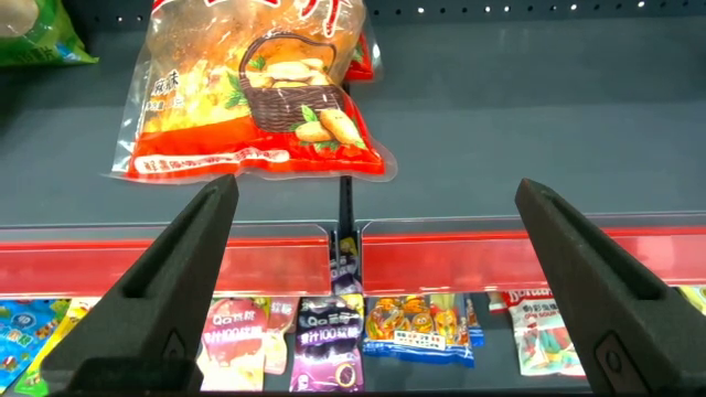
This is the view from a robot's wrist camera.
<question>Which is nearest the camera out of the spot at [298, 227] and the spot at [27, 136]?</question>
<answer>spot at [298, 227]</answer>
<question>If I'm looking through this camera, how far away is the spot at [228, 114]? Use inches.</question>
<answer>12.0</answer>
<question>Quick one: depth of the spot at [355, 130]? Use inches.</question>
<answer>11.9</answer>
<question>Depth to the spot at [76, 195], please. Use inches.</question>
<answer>12.2</answer>
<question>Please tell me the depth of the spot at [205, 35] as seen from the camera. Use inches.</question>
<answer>12.7</answer>
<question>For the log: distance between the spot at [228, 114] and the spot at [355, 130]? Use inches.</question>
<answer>4.3</answer>
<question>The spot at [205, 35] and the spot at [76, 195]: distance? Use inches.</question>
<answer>7.1</answer>
